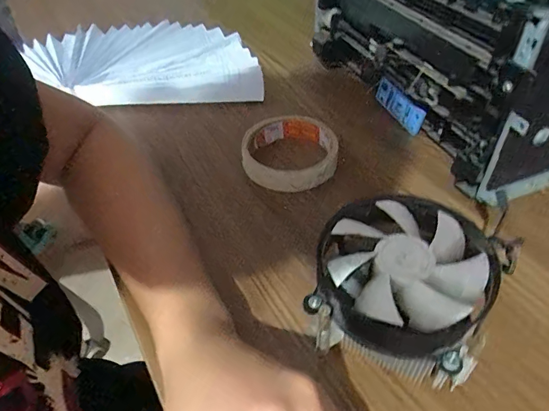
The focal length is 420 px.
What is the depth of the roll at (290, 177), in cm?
39.1
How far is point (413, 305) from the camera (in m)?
0.217
